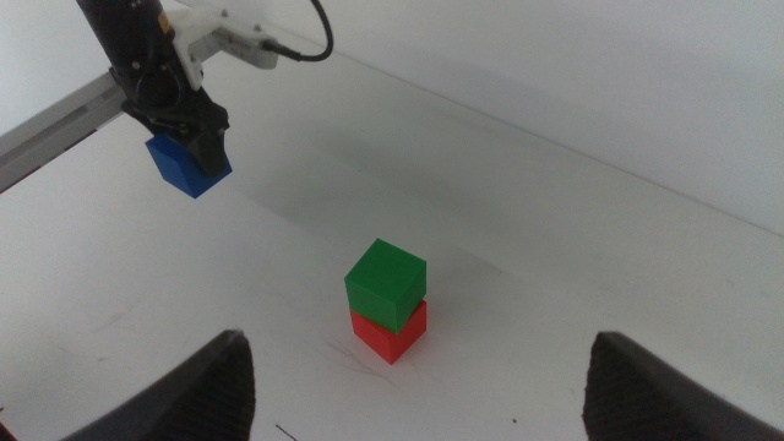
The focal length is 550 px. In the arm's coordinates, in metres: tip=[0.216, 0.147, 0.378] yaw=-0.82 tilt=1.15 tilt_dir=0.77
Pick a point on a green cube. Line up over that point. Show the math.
Green cube: pixel (385, 282)
Spot straight below the gripper: below the picture
Error right in the picture ≈ -0.020 m
Error up in the picture ≈ 0.228 m
Picture right, in the arm's axes = (cos(yaw), sin(yaw)) = (cos(-0.82), sin(-0.82)) = (0.682, -0.731)
Picture up, in the arm's axes = (-sin(yaw), cos(yaw)) = (0.731, 0.682)
Move = error right × picture right + error up × picture up = -0.020 × (0.682, -0.731) + 0.228 × (0.731, 0.682) = (0.153, 0.170) m
Goal = tip + move = (0.216, 0.147) + (0.153, 0.170) = (0.369, 0.317) m
Length of the move = √(0.153² + 0.170²) = 0.229 m
Lined up to begin with (within 0.02 m)? 0.229 ≥ 0.02, so no
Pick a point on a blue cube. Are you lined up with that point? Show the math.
Blue cube: pixel (184, 170)
Spot straight below the gripper: below the picture
Error right in the picture ≈ -0.199 m
Error up in the picture ≈ 0.321 m
Picture right, in the arm's axes = (cos(yaw), sin(yaw)) = (cos(-0.82), sin(-0.82)) = (0.682, -0.731)
Picture up, in the arm's axes = (-sin(yaw), cos(yaw)) = (0.731, 0.682)
Move = error right × picture right + error up × picture up = -0.199 × (0.682, -0.731) + 0.321 × (0.731, 0.682) = (0.099, 0.364) m
Goal = tip + move = (0.216, 0.147) + (0.099, 0.364) = (0.315, 0.511) m
Length of the move = √(0.099² + 0.364²) = 0.377 m
Lined up (within 0.02 m)? 0.377 ≥ 0.02, so no
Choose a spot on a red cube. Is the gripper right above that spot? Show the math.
Red cube: pixel (392, 331)
Spot straight below the gripper: below the picture
Error right in the picture ≈ -0.016 m
Error up in the picture ≈ 0.215 m
Picture right, in the arm's axes = (cos(yaw), sin(yaw)) = (cos(-0.82), sin(-0.82)) = (0.682, -0.731)
Picture up, in the arm's axes = (-sin(yaw), cos(yaw)) = (0.731, 0.682)
Move = error right × picture right + error up × picture up = -0.016 × (0.682, -0.731) + 0.215 × (0.731, 0.682) = (0.146, 0.158) m
Goal = tip + move = (0.216, 0.147) + (0.146, 0.158) = (0.362, 0.305) m
Length of the move = √(0.146² + 0.158²) = 0.215 m
Lined up (within 0.02 m)? 0.215 ≥ 0.02, so no
